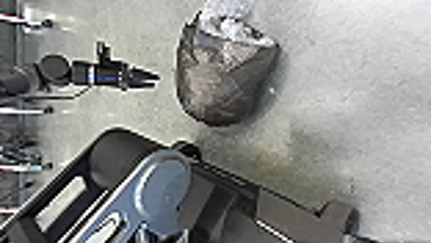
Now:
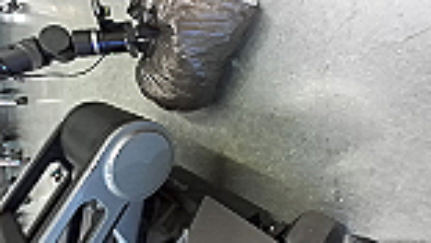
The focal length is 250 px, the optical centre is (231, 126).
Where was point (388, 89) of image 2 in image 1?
[388, 115]
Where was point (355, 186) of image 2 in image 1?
[365, 182]
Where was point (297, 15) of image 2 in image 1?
[323, 60]
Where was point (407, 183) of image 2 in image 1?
[402, 179]
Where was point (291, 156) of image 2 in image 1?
[317, 161]
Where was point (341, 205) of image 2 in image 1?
[355, 196]
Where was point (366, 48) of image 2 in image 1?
[373, 87]
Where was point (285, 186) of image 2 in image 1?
[313, 184]
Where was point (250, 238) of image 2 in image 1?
[298, 215]
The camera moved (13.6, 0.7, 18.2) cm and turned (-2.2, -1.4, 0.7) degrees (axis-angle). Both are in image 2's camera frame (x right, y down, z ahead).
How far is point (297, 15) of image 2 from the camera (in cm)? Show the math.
In image 1: (323, 60)
Lens distortion: small
Without the rotation = (323, 60) rotated by (2.2, 1.4, -0.7) degrees = (330, 48)
Parallax in x = 330 - 297 = 33 px
Pixels from centre = 330 - 231 = 99 px
Depth = (focal length × move right - pixels from centre × move ahead) / parallax = (250 × 13.6 - 99 × 18.2) / 33 = (3400 - 1801.8) / 33 = 1598.2 / 33 = 48.4 cm
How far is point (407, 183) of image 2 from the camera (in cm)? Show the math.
In image 1: (402, 179)
Lens distortion: small
Without the rotation = (402, 179) rotated by (2.2, 1.4, -0.7) degrees = (410, 168)
Parallax in y = 168 - 183 = -15 px
Pixels from centre = 168 - 126 = 42 px
Depth = (focal length × move down - pixels from centre × move ahead) / parallax = (250 × 0.7 - 42 × 18.2) / (-15) = (175 - 764.4) / (-15) = -589.4 / (-15) = 39.3 cm
